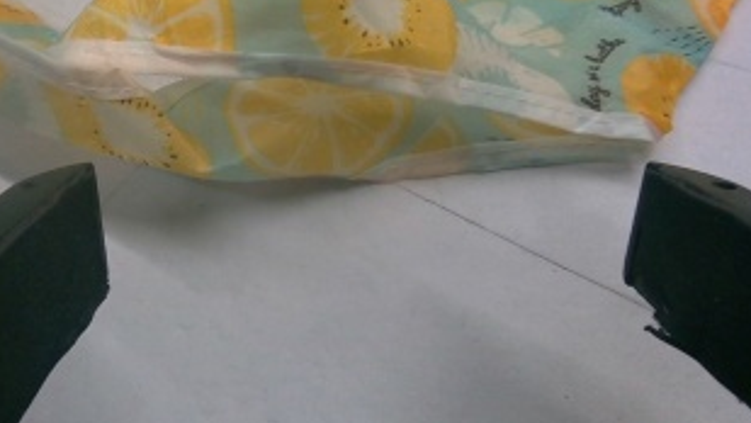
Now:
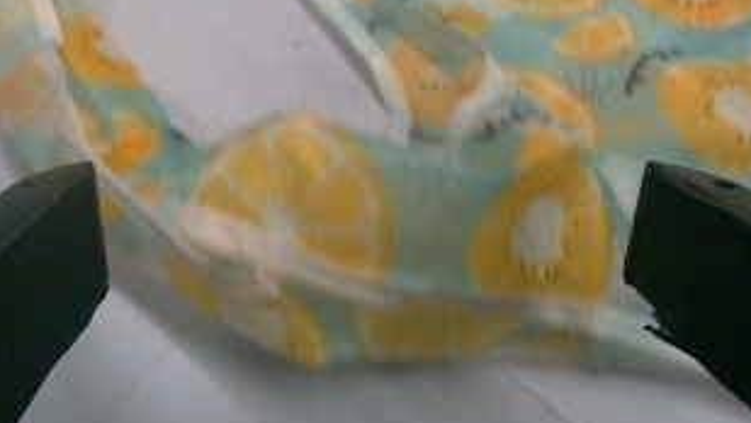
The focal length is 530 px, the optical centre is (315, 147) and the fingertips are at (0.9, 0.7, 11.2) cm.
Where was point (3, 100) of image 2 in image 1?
out of view
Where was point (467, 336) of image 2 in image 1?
[350, 145]
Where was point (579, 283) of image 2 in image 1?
[426, 53]
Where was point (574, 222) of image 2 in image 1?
[415, 7]
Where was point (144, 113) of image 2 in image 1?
[45, 40]
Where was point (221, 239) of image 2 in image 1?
[90, 57]
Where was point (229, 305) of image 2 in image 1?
[106, 118]
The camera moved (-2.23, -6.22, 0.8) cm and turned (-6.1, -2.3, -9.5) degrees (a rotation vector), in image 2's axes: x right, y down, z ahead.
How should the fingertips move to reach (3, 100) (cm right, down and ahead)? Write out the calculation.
In image 1: out of view, so can't triangulate
Depth by eye ≈ 15.9 cm
Right of the camera = (x - centre x) · depth / focal length = (3 - 315) · 15.9 / 530 = -9.4 cm
Down from the camera = (y - centre y) · depth / focal length = (100 - 147) · 15.9 / 530 = -1.4 cm
Offset = (right, down, depth) - fingertips = (-9.4, -1.4, 15.9) - (0.9, 0.7, 11.2) = (-10.3, -2.1, 4.7) cm
Would closing now pinch that exact spot? no
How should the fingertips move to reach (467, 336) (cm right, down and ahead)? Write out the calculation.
In image 1: (350, 145)
Lens distortion: small
Without the rotation = (350, 145) rotated by (6.1, 2.3, 9.5) degrees = (376, 96)
Shift in y = 96 - 336 = -240 px
Pixels from centre = 96 - 147 = -51 px
Depth = (focal length · move down - pixels from centre · move ahead) / shift = (530 · (-6.22) - (-51) · 0.8) / (-240) = (-3296.6 - (-40.8)) / (-240) = -3255.8 / (-240) = 13.6 cm
Right of the camera = (x - centre x) · depth / focal length = (467 - 315) · 13.6 / 530 = 3.9 cm
Down from the camera = (y - centre y) · depth / focal length = (336 - 147) · 13.6 / 530 = 4.8 cm
Offset = (right, down, depth) - fingertips = (3.9, 4.8, 13.6) - (0.9, 0.7, 11.2) = (3.0, 4.1, 2.4) cm
Would closing now pinch that exact spot? no
